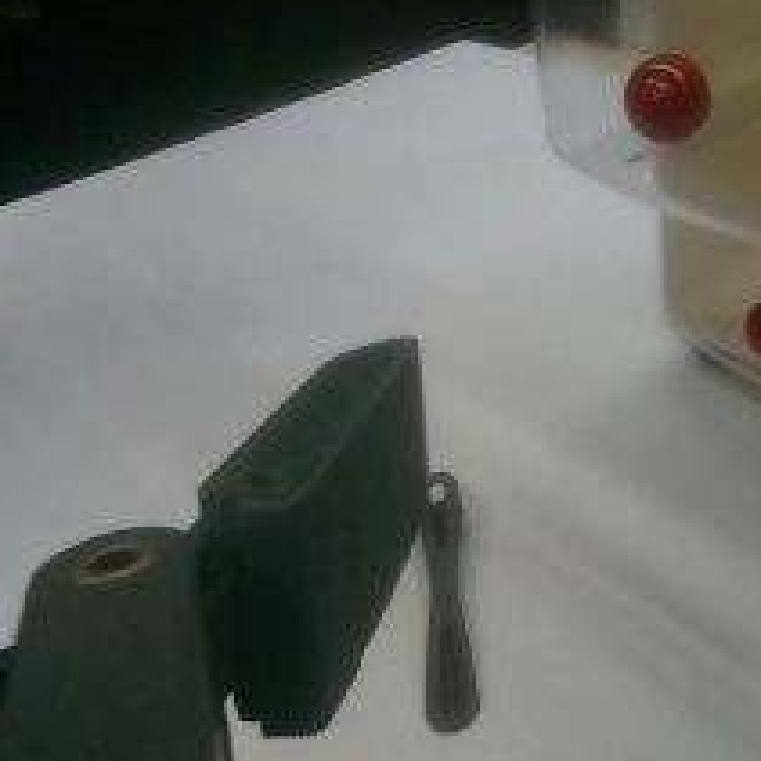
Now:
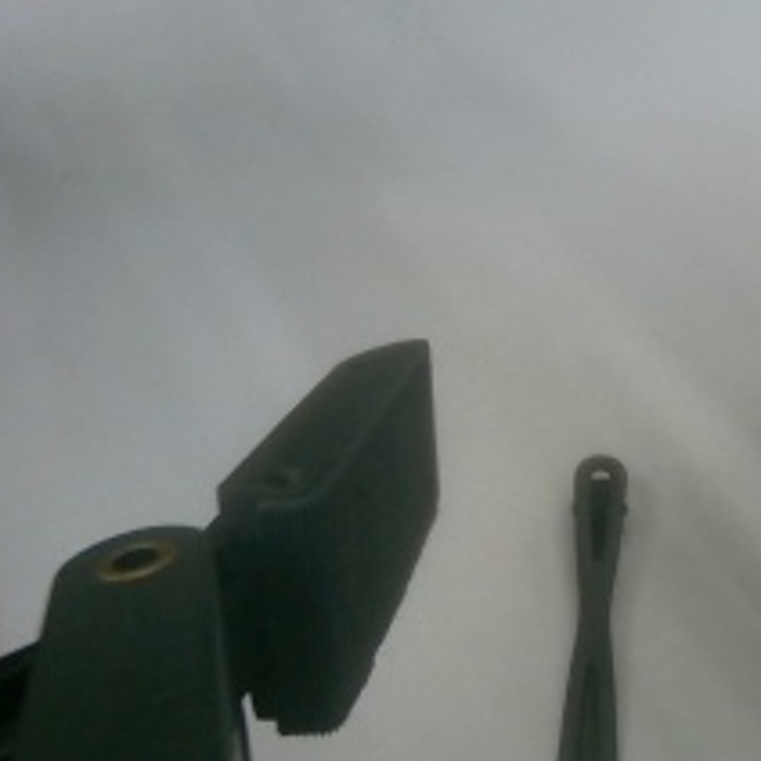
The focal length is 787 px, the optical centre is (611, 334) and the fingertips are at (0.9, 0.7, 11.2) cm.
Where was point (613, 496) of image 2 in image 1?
[449, 501]
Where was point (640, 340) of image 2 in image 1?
[464, 400]
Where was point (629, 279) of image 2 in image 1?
[451, 362]
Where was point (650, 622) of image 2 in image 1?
[494, 586]
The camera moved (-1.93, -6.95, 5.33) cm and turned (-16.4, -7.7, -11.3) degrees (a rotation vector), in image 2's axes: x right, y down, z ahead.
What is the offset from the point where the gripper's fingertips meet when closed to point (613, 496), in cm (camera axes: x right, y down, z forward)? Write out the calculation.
In image 1: (449, 501)
Lens distortion: small
With the camera's turn undone = (449, 501) rotated by (16.4, 7.7, 11.3) degrees = (552, 250)
Parallax in y = 250 − 496 = -246 px
Pixels from centre = 250 − 334 = -84 px
Depth = (focal length × move down − pixels from centre × move ahead) / parallax = (787 × (-6.95) − (-84) × 5.33) / (-246) = (-5469.65 − (-447.72)) / (-246) = -5021.93 / (-246) = 20.4 cm
Right of the camera = (x − centre x) × depth / focal length = (613 − 611) × 20.4 / 787 = 0.1 cm
Down from the camera = (y − centre y) × depth / focal length = (496 − 334) × 20.4 / 787 = 4.2 cm
From the fingertips = (right, down, depth) − fingertips = (0.1, 4.2, 20.4) − (0.9, 0.7, 11.2) = (-0.8, 3.5, 9.2) cm
Between the fingers? no
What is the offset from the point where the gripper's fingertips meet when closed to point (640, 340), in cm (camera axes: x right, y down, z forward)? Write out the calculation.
In image 1: (464, 400)
Lens distortion: small
With the camera's turn undone = (464, 400) rotated by (16.4, 7.7, 11.3) degrees = (582, 154)
Parallax in y = 154 − 340 = -186 px
Pixels from centre = 154 − 334 = -180 px
Depth = (focal length × move down − pixels from centre × move ahead) / parallax = (787 × (-6.95) − (-180) × 5.33) / (-186) = (-5469.65 − (-959.4)) / (-186) = -4510.25 / (-186) = 24.2 cm
Right of the camera = (x − centre x) × depth / focal length = (640 − 611) × 24.2 / 787 = 0.9 cm
Down from the camera = (y − centre y) × depth / focal length = (340 − 334) × 24.2 / 787 = 0.2 cm
From the fingertips = (right, down, depth) − fingertips = (0.9, 0.2, 24.2) − (0.9, 0.7, 11.2) = (0.0, -0.5, 13.0) cm
Between the fingers? no
